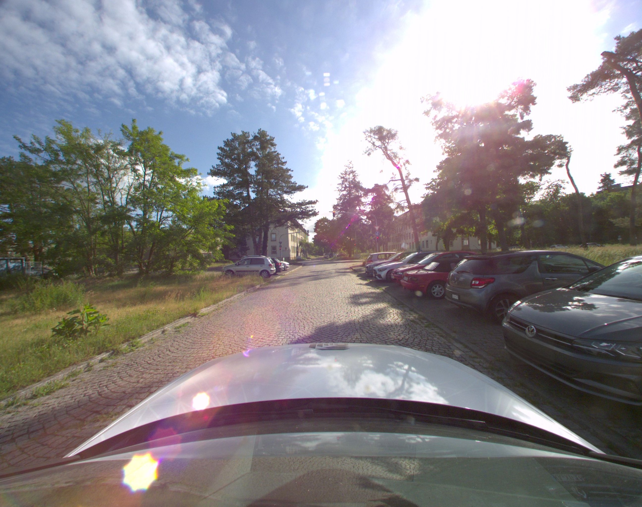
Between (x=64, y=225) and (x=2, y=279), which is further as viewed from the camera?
(x=64, y=225)

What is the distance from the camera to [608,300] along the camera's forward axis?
264cm

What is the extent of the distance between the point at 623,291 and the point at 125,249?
21.8 meters

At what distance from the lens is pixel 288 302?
306 inches

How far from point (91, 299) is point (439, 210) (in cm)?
1938

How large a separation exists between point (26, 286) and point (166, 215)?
7.38 meters

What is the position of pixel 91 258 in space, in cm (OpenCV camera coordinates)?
(-1584, 40, 1625)

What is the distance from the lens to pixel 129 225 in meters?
15.5

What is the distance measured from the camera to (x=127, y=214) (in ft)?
47.5

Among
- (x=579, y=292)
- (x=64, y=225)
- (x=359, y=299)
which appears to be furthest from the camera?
(x=64, y=225)

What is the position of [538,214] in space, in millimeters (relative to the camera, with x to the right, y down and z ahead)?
(68029, -11817, 76891)

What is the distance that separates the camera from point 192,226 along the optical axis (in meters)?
15.6

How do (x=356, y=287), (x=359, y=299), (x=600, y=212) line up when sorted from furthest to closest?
(x=600, y=212), (x=356, y=287), (x=359, y=299)

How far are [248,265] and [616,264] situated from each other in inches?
650

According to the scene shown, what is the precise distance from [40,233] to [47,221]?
1.50m

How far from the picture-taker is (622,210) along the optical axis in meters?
70.4

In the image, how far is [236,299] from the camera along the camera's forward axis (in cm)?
923

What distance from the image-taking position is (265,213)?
4058cm

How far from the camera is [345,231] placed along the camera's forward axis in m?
59.4

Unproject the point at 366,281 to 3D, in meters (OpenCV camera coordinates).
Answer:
(2.28, 1.60, 13.29)

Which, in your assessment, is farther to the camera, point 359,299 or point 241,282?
point 241,282

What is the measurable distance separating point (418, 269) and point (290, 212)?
32019 mm
